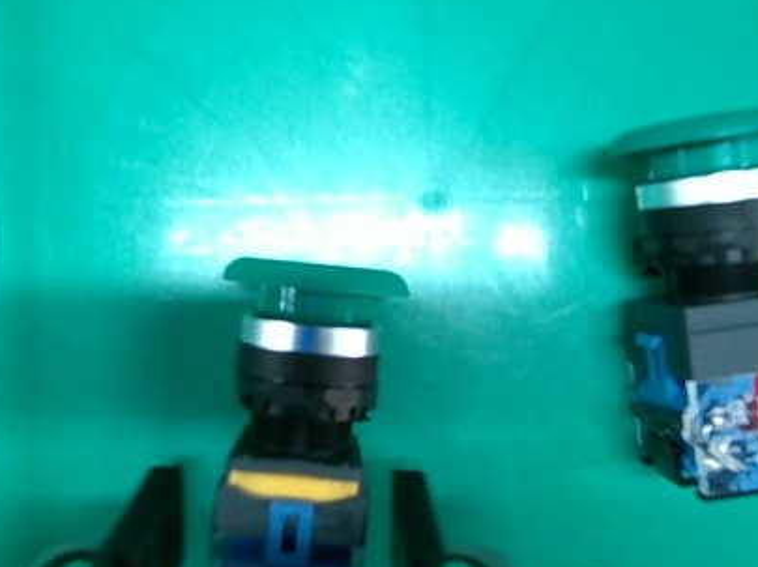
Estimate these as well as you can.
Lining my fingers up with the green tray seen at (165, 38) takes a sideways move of 3.1 cm left.
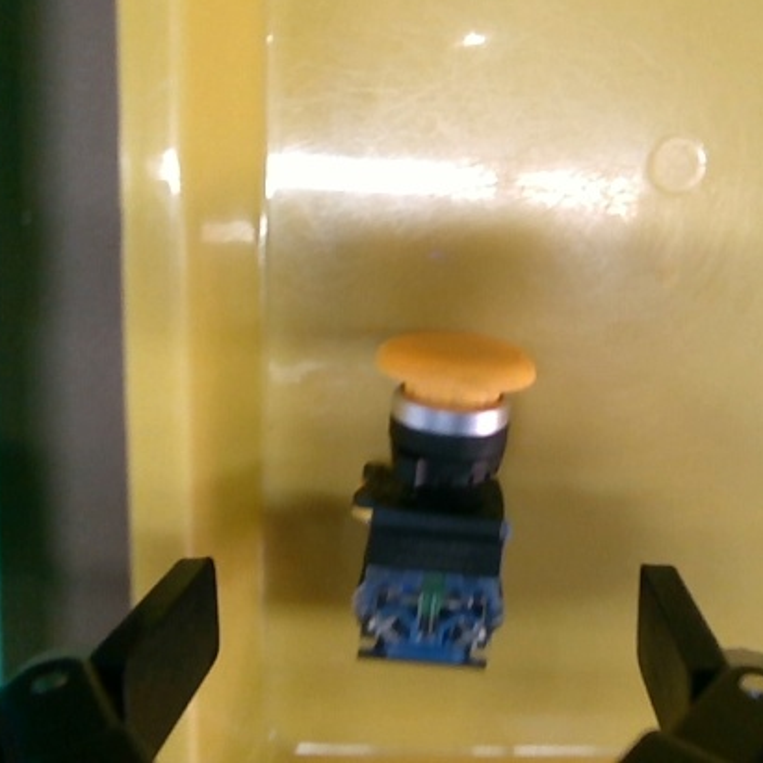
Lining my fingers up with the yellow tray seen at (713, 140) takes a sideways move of 7.2 cm right.
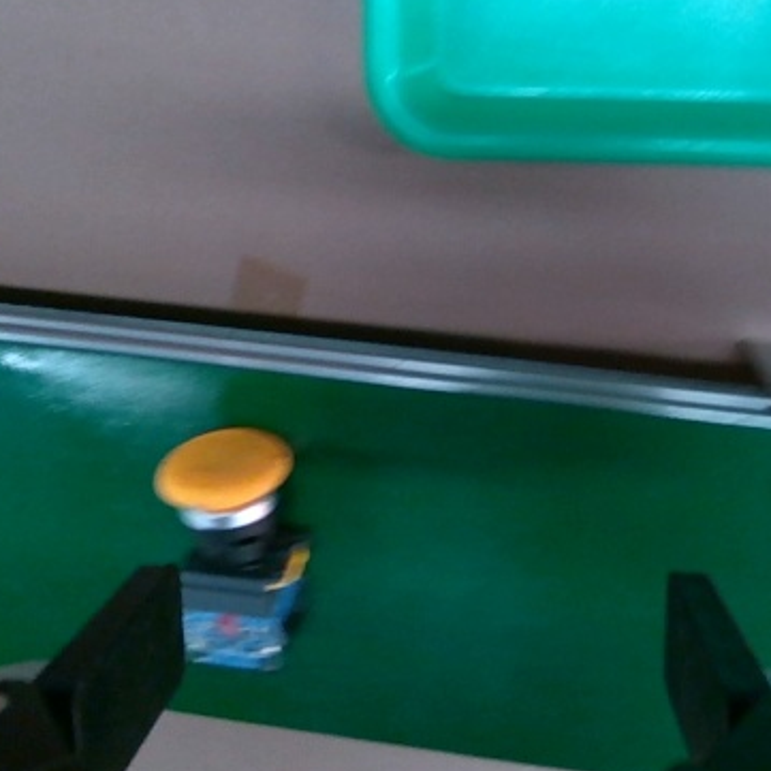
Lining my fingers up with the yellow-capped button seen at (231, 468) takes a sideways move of 7.0 cm left.
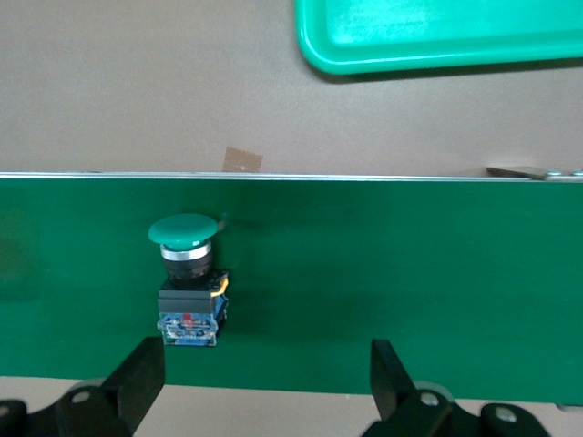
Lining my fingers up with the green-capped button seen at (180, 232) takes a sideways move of 5.3 cm left.
